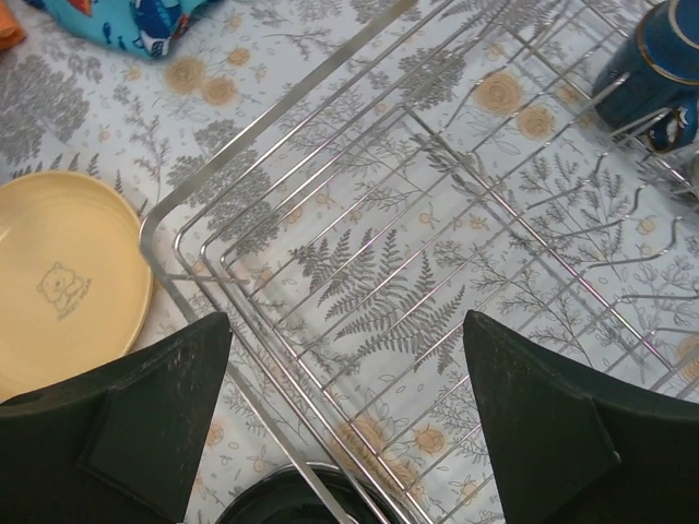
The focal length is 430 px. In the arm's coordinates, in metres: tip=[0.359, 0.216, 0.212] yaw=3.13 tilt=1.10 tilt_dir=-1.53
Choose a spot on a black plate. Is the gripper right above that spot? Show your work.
Black plate: pixel (282, 499)
Going straight down, the gripper lands at: (374, 345)
Offset right in the image ≈ -0.065 m
Offset up in the image ≈ -0.106 m
Image right, in the arm's axes = (cos(yaw), sin(yaw)) = (cos(3.13), sin(3.13)) = (-1.000, 0.012)
Image up, in the arm's axes = (-sin(yaw), cos(yaw)) = (-0.012, -1.000)
Move = offset right × image right + offset up × image up = -0.065 × (-1.000, 0.012) + (-0.106) × (-0.012, -1.000) = (0.066, 0.105) m
Target = tip + move = (0.359, 0.216) + (0.066, 0.105) = (0.425, 0.321) m
Distance to move = √(0.066² + 0.105²) = 0.124 m
Lined up (within 0.02 m)? 0.124 ≥ 0.02, so no
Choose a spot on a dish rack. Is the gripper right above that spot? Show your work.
Dish rack: pixel (438, 177)
Going straight down, the gripper lands at: (374, 345)
Offset right in the image ≈ 0.054 m
Offset up in the image ≈ 0.138 m
Image right, in the arm's axes = (cos(yaw), sin(yaw)) = (cos(3.13), sin(3.13)) = (-1.000, 0.012)
Image up, in the arm's axes = (-sin(yaw), cos(yaw)) = (-0.012, -1.000)
Move = offset right × image right + offset up × image up = 0.054 × (-1.000, 0.012) + 0.138 × (-0.012, -1.000) = (-0.056, -0.137) m
Target = tip + move = (0.359, 0.216) + (-0.056, -0.137) = (0.303, 0.079) m
Distance to move = √((-0.056)² + (-0.137)²) = 0.148 m
Lined up (within 0.02 m)? 0.148 ≥ 0.02, so no
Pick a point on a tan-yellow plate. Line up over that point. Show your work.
Tan-yellow plate: pixel (76, 278)
Going straight down, the gripper lands at: (374, 345)
Offset right in the image ≈ -0.259 m
Offset up in the image ≈ 0.058 m
Image right, in the arm's axes = (cos(yaw), sin(yaw)) = (cos(3.13), sin(3.13)) = (-1.000, 0.012)
Image up, in the arm's axes = (-sin(yaw), cos(yaw)) = (-0.012, -1.000)
Move = offset right × image right + offset up × image up = -0.259 × (-1.000, 0.012) + 0.058 × (-0.012, -1.000) = (0.258, -0.061) m
Target = tip + move = (0.359, 0.216) + (0.258, -0.061) = (0.617, 0.155) m
Distance to move = √(0.258² + (-0.061)²) = 0.265 m
Lined up before the move (within 0.02 m)? 0.265 ≥ 0.02, so no
